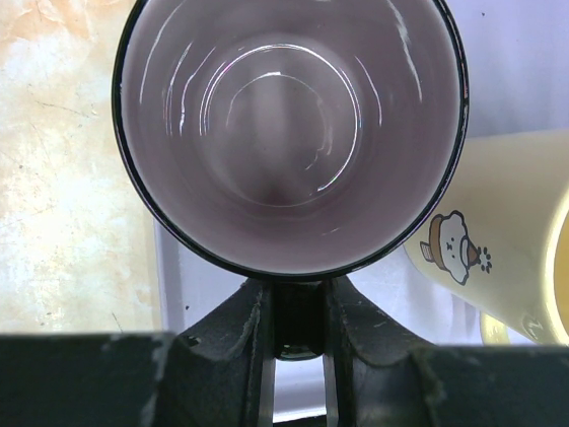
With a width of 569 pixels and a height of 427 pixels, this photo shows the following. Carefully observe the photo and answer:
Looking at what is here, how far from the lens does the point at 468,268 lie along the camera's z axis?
0.461 feet

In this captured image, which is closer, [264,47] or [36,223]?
[264,47]

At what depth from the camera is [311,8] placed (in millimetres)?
118

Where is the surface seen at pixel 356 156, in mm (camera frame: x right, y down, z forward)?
(26, -21, 144)

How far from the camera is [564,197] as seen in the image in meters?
0.10

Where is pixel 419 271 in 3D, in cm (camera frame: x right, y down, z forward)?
(7.0, 3.0, 20.3)

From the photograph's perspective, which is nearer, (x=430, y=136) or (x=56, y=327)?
(x=430, y=136)

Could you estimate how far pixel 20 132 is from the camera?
0.17 meters

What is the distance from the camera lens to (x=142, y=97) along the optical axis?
0.10 meters

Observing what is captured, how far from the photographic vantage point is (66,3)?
16.6cm

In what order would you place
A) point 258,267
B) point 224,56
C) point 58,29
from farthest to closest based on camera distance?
1. point 58,29
2. point 224,56
3. point 258,267

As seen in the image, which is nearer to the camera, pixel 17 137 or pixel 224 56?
pixel 224 56

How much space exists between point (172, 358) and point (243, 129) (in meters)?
0.13

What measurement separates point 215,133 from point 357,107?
53 mm

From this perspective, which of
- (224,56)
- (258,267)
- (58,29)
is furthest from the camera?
(58,29)

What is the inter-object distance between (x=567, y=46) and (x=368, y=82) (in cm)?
14.6

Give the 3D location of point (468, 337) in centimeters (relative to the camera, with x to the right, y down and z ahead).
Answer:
(10.1, 6.8, 21.3)

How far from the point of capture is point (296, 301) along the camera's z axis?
118mm

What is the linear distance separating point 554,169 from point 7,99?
0.20m

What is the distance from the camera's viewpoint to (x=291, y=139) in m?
0.16

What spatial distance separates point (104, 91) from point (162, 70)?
79mm

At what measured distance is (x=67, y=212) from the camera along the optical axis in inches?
6.98

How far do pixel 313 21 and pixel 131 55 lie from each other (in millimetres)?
58
